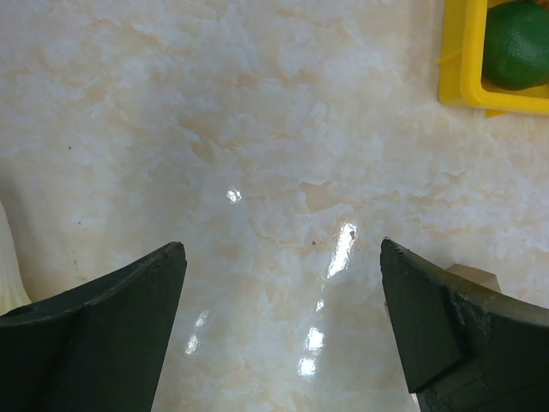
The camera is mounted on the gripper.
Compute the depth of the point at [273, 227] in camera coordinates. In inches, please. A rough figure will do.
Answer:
Approximately 12 inches.
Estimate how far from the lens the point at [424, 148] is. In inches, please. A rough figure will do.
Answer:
Approximately 13 inches.
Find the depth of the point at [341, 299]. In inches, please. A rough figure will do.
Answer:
Approximately 13 inches.
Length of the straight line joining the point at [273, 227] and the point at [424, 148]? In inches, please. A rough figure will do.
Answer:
Approximately 7 inches.
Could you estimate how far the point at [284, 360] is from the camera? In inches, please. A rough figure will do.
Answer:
Approximately 13 inches.
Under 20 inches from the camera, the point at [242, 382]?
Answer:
Yes.
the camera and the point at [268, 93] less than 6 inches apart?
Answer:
No.
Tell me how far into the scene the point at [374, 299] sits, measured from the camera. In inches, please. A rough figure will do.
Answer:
Approximately 13 inches.
